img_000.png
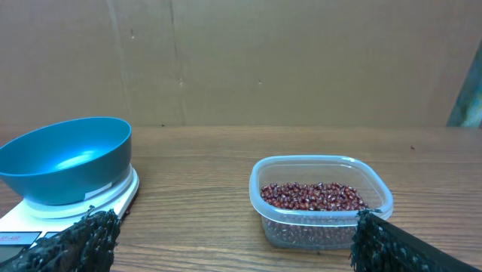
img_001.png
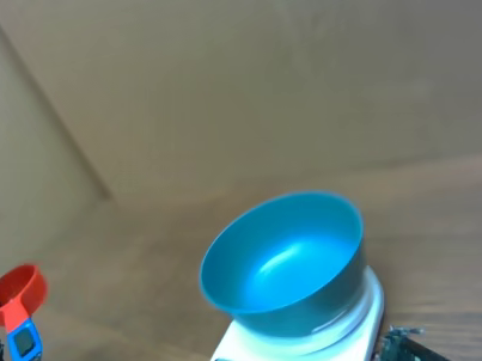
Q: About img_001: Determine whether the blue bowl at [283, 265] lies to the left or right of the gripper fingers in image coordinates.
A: right
